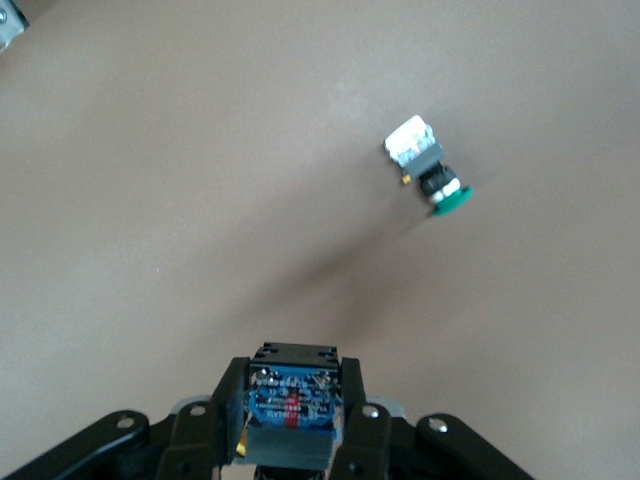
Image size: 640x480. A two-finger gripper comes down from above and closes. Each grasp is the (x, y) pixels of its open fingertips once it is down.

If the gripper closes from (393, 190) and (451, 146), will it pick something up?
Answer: Yes

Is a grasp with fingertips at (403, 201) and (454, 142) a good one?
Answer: Yes

